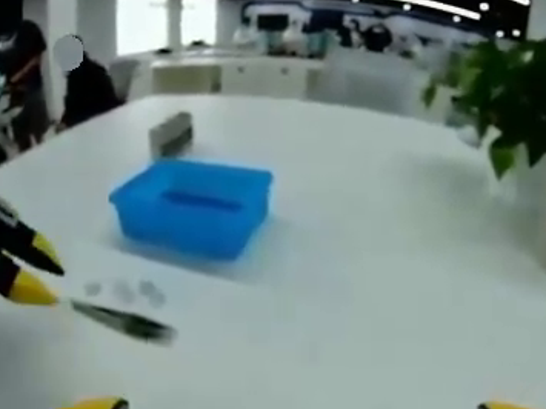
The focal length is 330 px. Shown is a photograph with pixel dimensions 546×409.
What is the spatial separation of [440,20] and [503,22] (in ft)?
3.685

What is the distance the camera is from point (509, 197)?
1.583 feet

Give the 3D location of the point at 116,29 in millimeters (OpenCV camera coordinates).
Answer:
(-2057, -2324, 3469)

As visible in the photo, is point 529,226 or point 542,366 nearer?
point 542,366

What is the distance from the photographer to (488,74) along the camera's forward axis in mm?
428

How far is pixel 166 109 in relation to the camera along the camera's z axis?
982mm

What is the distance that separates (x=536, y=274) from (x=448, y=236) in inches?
5.51

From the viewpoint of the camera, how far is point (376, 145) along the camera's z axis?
70.4cm

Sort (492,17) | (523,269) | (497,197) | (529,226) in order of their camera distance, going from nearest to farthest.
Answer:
(523,269)
(529,226)
(497,197)
(492,17)

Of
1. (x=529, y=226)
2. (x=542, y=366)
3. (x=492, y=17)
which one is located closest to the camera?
(x=542, y=366)

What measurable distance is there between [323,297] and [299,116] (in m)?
0.683

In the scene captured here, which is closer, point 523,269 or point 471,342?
point 471,342

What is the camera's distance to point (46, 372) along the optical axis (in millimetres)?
202

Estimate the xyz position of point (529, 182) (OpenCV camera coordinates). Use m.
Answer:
(0.426, -0.053, 0.424)

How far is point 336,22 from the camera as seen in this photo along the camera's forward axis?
4568mm

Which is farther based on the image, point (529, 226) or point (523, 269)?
point (529, 226)

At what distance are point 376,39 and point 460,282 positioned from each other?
16.666ft

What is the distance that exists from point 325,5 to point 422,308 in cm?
597.7

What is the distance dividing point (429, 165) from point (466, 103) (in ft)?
0.575

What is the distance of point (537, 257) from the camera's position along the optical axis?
1.164ft

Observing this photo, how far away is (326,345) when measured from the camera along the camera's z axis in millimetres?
247

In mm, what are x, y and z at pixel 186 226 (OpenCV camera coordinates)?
(-91, 22, 336)

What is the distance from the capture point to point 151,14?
4634 millimetres
